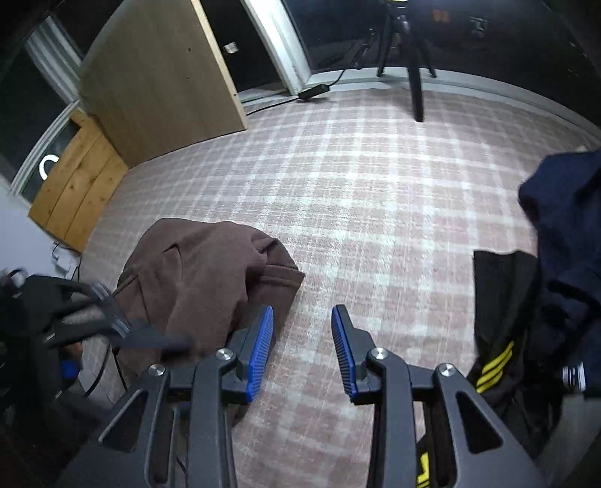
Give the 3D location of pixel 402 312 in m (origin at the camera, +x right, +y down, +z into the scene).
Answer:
(0.109, 0.067, 0.221)

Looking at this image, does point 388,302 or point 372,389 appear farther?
point 388,302

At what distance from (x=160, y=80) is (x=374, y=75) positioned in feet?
1.587

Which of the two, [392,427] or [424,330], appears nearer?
[392,427]

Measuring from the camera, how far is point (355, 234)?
28.2 centimetres

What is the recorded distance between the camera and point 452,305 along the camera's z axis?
204 millimetres

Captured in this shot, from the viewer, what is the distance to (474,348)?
0.566 feet

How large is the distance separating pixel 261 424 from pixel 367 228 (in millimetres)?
274

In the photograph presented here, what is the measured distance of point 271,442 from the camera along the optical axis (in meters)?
0.194

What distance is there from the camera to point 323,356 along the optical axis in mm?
227

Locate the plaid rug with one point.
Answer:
[376,195]

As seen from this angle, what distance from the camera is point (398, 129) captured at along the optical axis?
1.146 feet

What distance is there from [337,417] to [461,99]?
626 mm

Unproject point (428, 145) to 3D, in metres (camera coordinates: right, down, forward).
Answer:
(0.215, -0.174, 0.314)

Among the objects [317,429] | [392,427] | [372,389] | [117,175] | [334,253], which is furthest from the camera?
[117,175]

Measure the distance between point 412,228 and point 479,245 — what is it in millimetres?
93

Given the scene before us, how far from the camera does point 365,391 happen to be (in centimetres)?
6.9

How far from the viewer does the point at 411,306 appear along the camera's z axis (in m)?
0.220

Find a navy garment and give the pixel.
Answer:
[563, 232]
